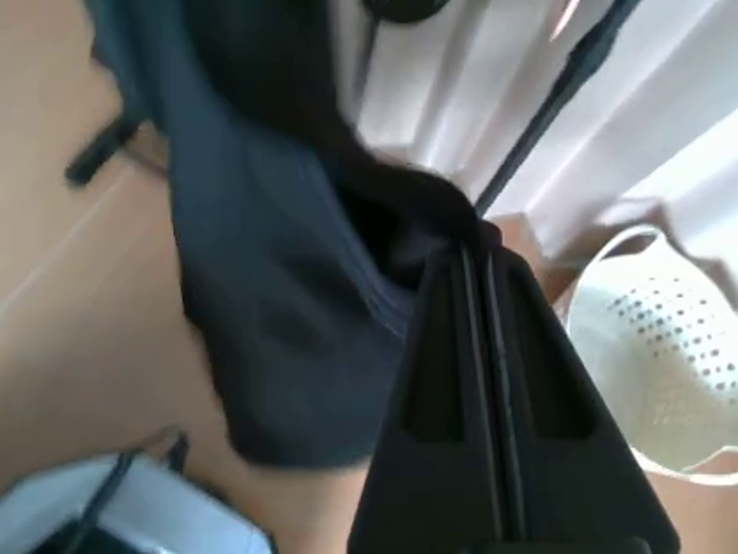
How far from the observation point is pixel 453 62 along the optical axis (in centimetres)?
99.1

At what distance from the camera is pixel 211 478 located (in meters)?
1.101

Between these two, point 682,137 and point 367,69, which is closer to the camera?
point 682,137

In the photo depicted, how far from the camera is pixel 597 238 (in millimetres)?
1181

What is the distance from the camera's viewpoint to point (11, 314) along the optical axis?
1142mm

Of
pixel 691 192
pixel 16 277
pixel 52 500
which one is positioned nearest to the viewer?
pixel 52 500

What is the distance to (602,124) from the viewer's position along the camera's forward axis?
3.311 feet

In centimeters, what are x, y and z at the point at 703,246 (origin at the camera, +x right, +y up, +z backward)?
(62.9, 5.7, -102.2)

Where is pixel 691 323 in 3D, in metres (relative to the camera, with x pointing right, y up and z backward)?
(0.661, -0.095, -1.116)

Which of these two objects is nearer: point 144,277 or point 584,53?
point 584,53

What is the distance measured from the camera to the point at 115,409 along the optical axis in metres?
1.115

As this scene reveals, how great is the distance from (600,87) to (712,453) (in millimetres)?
675

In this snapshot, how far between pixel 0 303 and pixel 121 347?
0.229 m

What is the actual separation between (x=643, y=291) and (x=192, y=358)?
3.044 ft

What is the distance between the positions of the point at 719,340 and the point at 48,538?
1.178m

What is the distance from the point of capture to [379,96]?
1164 millimetres

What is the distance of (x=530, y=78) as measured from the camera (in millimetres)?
981

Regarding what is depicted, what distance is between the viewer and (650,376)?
4.058 ft

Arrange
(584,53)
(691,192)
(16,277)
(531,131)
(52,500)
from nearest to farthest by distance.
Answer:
(584,53)
(531,131)
(52,500)
(691,192)
(16,277)

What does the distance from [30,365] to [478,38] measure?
97.9 centimetres

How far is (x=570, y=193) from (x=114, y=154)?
957 mm

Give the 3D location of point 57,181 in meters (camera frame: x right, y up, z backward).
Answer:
(-0.625, 0.192, -1.233)

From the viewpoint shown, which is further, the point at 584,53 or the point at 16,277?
the point at 16,277
